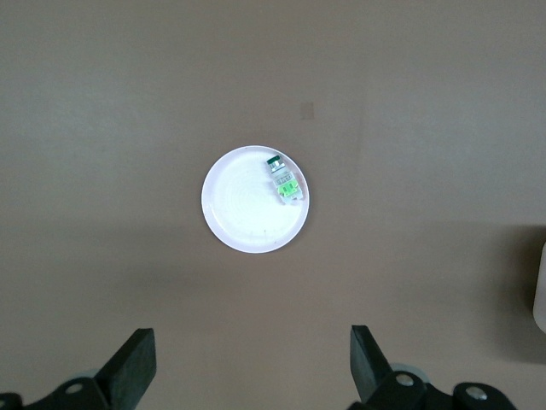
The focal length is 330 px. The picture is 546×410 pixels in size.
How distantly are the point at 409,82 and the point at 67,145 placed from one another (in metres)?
0.60

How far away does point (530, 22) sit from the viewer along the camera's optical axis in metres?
0.55

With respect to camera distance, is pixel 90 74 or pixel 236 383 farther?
pixel 236 383

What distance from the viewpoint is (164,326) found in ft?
1.99

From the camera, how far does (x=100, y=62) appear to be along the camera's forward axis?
1.846 ft

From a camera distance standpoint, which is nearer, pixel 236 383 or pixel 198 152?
pixel 198 152

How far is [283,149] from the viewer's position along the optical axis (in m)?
0.57

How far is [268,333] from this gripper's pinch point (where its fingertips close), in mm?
472

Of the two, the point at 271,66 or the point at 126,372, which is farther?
the point at 271,66

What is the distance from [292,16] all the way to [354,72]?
0.14 metres

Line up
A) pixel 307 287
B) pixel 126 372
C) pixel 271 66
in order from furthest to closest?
pixel 307 287 > pixel 271 66 > pixel 126 372

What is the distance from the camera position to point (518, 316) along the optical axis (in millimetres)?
596

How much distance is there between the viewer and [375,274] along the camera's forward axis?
0.59 metres

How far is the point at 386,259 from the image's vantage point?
58.9 centimetres

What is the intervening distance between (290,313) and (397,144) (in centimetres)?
35.4

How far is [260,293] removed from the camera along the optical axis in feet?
1.96

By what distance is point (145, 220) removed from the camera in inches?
23.18

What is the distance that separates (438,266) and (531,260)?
0.539ft

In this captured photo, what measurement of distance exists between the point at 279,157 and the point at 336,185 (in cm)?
11.2

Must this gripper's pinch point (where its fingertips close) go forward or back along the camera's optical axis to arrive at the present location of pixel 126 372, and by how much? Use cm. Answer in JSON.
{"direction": "back", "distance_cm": 4.4}

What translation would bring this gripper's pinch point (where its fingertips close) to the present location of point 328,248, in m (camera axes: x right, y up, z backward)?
(0.103, -0.010, -0.425)

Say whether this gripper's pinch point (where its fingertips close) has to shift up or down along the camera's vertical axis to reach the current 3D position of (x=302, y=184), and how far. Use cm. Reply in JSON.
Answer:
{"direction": "up", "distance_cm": 10.3}

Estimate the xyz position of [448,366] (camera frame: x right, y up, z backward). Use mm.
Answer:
(320, -291, -607)

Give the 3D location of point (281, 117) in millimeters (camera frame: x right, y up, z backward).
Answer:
(10, 156, -568)

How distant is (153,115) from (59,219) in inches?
10.02

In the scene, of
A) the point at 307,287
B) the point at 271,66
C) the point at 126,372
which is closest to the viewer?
the point at 126,372

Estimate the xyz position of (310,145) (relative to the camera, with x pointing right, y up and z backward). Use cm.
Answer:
(6.1, 10.9, -57.2)
